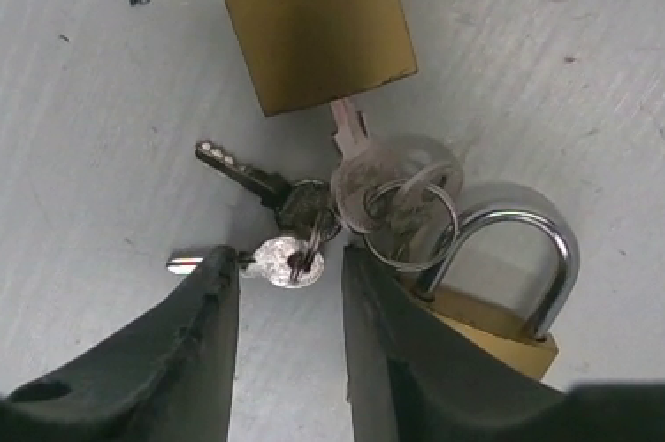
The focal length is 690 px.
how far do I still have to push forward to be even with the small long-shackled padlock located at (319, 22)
1.6 centimetres
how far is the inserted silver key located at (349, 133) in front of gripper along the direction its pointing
1.3 centimetres
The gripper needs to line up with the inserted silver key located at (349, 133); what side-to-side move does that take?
Right 1.2 centimetres
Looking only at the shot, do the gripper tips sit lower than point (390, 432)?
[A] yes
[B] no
B
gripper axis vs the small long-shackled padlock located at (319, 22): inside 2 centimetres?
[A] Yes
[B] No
B
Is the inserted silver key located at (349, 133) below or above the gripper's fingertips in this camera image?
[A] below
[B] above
B
